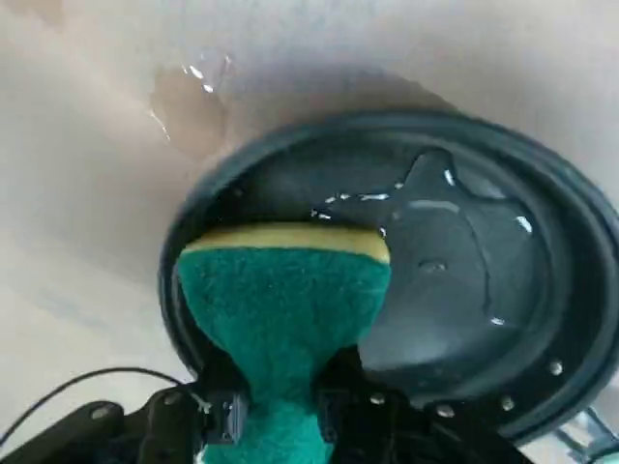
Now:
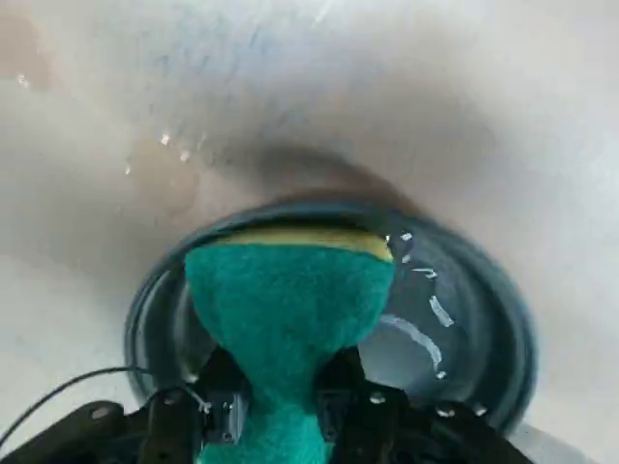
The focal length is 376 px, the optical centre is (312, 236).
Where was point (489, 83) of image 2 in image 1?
out of view
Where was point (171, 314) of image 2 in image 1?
hidden
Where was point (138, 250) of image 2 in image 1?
[170, 200]
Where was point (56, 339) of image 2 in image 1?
[100, 302]
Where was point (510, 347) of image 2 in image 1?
[596, 281]
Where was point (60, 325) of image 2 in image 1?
[102, 286]
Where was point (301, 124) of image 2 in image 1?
[333, 31]
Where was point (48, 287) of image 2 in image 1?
[87, 247]
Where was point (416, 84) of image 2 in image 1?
out of view
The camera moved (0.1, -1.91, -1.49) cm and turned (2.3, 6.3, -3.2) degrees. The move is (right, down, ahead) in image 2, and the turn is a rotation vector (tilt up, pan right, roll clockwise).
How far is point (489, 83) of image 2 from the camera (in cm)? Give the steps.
Match in image 1: out of view, so can't triangulate
Depth by eye ~ 12.2 cm
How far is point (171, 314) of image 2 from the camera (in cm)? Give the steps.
Match in image 1: hidden, so can't triangulate
Depth by eye ~ 16.6 cm
